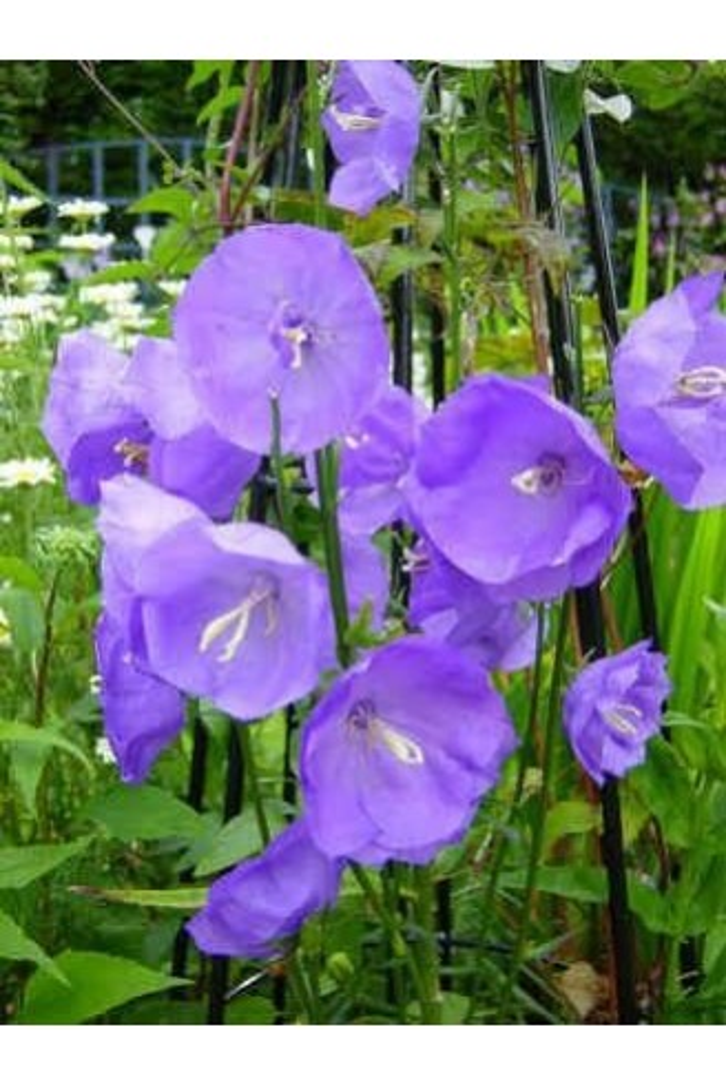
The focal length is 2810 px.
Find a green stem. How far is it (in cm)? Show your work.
Position in the image: (545, 800)
Endpoints: (505, 1008), (567, 596)
Size in the image = √((567 − 505)² + (1008 − 596)²) = 417 px
True size ≈ 11.3 cm
Distance from the camera = focal length × true size / size in the image = 2810 × 11.3 / 417 = 76.1 cm
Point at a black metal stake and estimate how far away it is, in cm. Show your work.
Position in the image: (592, 592)
Endpoints: (532, 60), (631, 1024)
Size in the image = √((631 − 532)² + (1024 − 60)²) = 969 px
True size ≈ 29.1 cm
Distance from the camera = focal length × true size / size in the image = 2810 × 29.1 / 969 = 84.4 cm
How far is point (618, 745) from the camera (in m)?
0.75
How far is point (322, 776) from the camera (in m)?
0.68
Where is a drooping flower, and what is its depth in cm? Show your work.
Position in the image: (218, 601)
Endpoints: (105, 494), (310, 689)
Size in the image = √((310 − 105)² + (689 − 494)²) = 283 px
True size ≈ 6.8 cm
Distance from the camera = focal length × true size / size in the image = 2810 × 6.8 / 283 = 67.5 cm
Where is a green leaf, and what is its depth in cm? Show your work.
Position in the image: (89, 988)
Endpoints: (25, 1004), (187, 982)
Size in the image = √((187 − 25)² + (1004 − 982)²) = 163 px
True size ≈ 5.0 cm
Distance from the camera = focal length × true size / size in the image = 2810 × 5.0 / 163 = 86.2 cm
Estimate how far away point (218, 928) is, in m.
0.74
